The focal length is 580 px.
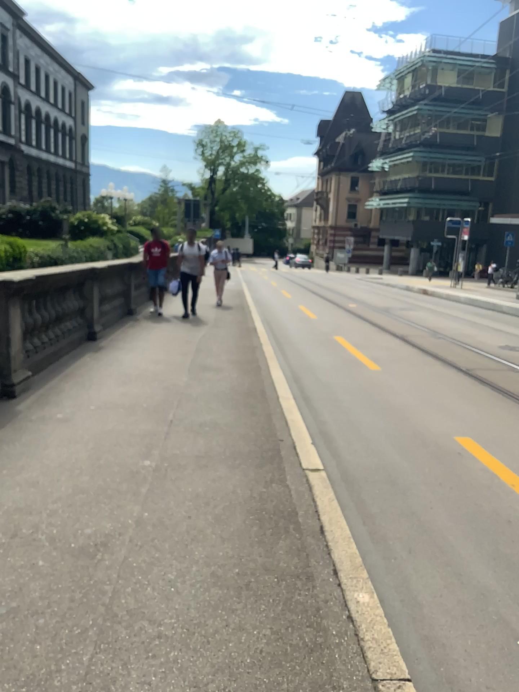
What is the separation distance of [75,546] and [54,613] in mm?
541

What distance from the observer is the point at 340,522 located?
11.1ft

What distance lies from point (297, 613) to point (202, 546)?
683mm

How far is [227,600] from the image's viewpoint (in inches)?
99.3

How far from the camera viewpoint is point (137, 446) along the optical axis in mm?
4387

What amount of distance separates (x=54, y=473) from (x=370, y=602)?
2190 millimetres

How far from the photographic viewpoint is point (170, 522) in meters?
3.21

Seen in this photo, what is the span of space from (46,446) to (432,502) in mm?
2756

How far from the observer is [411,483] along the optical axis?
4258 mm

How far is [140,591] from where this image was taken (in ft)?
8.32

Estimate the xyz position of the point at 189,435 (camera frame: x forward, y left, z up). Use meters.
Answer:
(4.73, 0.56, -0.79)

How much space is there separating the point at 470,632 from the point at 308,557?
0.81m

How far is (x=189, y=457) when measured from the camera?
4246 mm

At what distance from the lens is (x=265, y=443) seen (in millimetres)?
4703

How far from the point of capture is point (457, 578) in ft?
9.79

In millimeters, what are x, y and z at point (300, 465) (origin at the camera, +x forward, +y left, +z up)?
(4199, -300, -913)

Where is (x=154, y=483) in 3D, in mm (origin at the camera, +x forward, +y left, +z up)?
(3713, 666, -928)
